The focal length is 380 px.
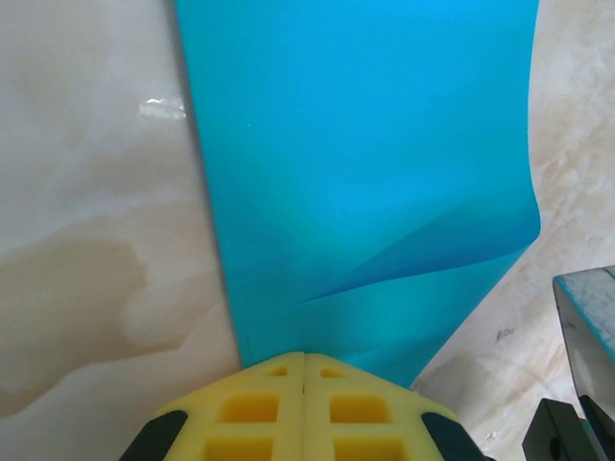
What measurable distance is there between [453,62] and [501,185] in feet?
0.147

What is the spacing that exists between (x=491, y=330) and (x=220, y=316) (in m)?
0.119

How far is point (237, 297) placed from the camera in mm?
78

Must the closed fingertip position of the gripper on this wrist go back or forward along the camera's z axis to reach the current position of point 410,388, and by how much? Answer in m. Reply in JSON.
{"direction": "forward", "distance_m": 0.036}

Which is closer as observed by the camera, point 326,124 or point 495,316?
point 326,124

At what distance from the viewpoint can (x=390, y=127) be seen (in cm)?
8.5

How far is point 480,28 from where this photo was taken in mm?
90

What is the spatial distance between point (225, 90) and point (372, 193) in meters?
0.041

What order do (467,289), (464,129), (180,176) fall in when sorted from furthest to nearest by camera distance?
1. (467,289)
2. (464,129)
3. (180,176)

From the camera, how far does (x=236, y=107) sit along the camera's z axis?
6.5 cm

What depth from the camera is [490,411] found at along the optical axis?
0.584ft

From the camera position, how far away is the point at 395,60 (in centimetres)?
8.0

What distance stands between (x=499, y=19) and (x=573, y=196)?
0.091 meters

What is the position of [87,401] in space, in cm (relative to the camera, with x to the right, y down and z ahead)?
(-3.9, 3.1, 6.9)

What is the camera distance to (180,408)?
0.065 metres

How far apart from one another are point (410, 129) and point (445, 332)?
2.84 inches

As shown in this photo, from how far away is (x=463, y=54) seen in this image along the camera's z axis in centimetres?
8.9

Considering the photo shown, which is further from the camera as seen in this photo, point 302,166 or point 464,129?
point 464,129

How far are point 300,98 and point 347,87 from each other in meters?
0.011

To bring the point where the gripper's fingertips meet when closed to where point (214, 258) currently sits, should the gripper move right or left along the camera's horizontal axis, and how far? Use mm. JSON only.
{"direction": "left", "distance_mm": 17}

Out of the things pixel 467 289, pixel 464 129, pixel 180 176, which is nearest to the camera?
pixel 180 176

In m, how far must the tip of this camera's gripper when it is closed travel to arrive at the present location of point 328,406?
0.027

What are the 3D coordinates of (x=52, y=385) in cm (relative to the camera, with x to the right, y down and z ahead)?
(-4.3, 2.6, 6.4)

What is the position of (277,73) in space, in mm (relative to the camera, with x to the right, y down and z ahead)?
(-4, -29, 67)

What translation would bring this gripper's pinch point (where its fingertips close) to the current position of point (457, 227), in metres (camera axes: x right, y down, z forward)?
(0.045, -0.036, 0.016)

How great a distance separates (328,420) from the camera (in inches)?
2.45
